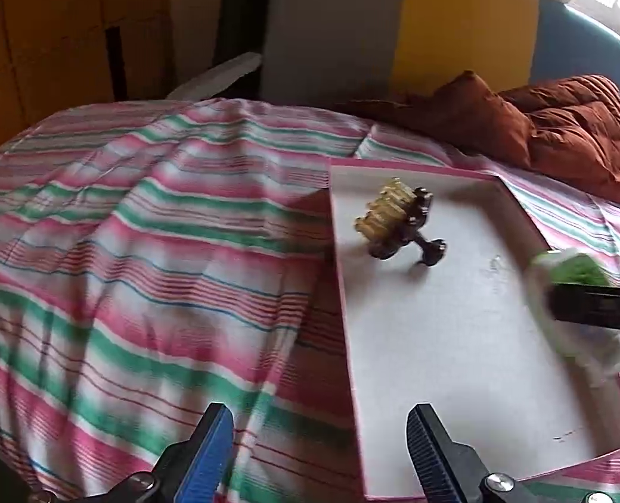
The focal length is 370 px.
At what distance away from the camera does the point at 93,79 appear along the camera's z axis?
908mm

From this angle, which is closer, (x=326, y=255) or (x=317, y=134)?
(x=326, y=255)

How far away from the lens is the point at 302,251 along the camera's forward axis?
0.938ft

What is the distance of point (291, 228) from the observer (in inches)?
12.25

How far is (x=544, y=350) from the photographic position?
0.22 m

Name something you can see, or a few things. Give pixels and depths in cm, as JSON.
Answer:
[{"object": "striped bed", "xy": [119, 253], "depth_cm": 28.1}, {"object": "white tray", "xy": [477, 372], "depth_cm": 20.6}, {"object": "brown pillow", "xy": [566, 134], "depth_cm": 44.1}]

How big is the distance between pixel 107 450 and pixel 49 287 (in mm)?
166

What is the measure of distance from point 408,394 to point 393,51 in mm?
957

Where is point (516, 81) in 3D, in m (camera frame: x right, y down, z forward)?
(0.555, -0.496, 0.823)

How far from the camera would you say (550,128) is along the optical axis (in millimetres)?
478

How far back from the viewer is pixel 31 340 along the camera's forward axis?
0.21 metres

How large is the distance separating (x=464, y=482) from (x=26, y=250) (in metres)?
0.40

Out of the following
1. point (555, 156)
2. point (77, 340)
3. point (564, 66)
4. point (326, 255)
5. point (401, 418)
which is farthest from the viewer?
point (564, 66)

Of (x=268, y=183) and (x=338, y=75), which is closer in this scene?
(x=268, y=183)

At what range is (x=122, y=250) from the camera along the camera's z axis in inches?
11.20

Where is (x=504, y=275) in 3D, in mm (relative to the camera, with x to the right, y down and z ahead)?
(162, 16, 275)

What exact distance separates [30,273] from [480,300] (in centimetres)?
38.9

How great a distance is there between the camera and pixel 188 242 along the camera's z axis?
296 millimetres
